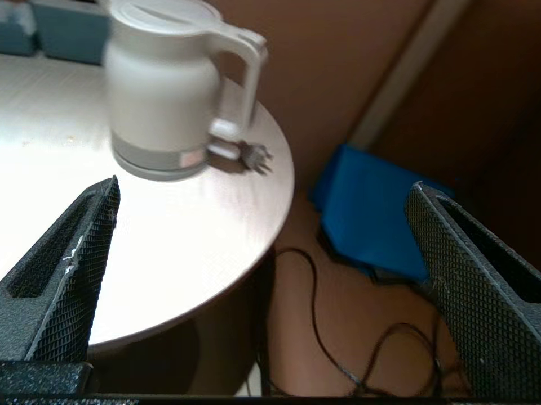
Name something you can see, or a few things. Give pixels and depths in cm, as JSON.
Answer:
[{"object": "kettle", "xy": [171, 90], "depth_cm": 37.0}]

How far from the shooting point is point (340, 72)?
0.79 meters

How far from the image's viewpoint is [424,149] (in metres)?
0.88

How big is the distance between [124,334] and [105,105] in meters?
0.38

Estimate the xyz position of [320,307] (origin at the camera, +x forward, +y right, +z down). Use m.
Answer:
(0.745, 0.100, 0.215)

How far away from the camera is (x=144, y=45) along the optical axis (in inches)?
13.44

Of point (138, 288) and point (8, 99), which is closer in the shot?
point (138, 288)

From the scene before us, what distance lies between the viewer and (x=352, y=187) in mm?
788

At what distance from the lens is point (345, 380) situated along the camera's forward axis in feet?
2.18

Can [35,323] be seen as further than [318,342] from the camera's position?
No

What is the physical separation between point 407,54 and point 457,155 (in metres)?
0.28

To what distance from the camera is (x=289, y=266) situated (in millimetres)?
792

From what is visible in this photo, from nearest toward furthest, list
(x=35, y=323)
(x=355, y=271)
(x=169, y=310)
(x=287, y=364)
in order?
1. (x=35, y=323)
2. (x=169, y=310)
3. (x=287, y=364)
4. (x=355, y=271)

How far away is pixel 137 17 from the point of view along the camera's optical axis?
338 millimetres

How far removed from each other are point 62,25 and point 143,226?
1.343 ft

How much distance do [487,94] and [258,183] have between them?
562 mm

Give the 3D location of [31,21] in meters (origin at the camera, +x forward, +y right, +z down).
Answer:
(0.596, -0.419, -0.319)

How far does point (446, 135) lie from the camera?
842 millimetres
